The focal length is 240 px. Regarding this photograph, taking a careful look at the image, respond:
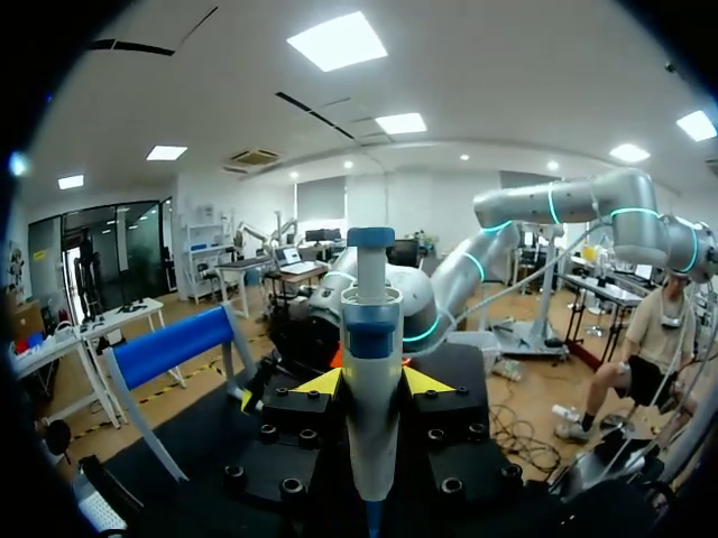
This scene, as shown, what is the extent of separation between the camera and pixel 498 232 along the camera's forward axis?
1.787 feet

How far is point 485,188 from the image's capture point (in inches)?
182.07

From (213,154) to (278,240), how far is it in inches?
78.97

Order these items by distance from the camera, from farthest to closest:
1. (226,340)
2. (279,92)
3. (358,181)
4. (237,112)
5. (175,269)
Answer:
(358,181)
(175,269)
(237,112)
(279,92)
(226,340)

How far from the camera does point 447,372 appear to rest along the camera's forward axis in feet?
2.072

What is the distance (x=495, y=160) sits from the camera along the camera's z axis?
3.772 metres

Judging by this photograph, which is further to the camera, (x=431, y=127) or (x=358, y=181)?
(x=358, y=181)

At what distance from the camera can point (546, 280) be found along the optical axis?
1894 mm

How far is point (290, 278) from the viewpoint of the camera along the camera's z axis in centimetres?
211.1

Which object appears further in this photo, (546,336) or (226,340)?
(546,336)

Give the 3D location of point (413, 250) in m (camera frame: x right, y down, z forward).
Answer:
(0.627, -0.438, 3.452)

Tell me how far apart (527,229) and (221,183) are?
22.530 ft

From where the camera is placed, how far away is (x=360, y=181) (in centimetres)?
549.7

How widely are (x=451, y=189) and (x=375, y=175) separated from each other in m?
1.838

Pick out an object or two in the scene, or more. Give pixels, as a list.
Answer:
- pipette [371, 326]

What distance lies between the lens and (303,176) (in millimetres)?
5365

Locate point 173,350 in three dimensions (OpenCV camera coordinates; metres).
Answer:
(-0.340, 0.121, 0.292)

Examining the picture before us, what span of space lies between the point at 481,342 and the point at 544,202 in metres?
1.678
